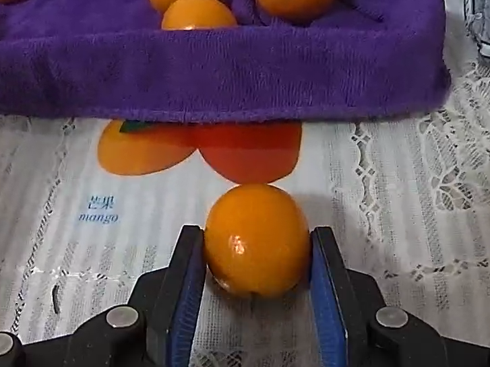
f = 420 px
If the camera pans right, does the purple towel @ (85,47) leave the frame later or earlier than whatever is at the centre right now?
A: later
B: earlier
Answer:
B
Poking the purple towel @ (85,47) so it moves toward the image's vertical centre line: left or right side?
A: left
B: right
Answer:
A
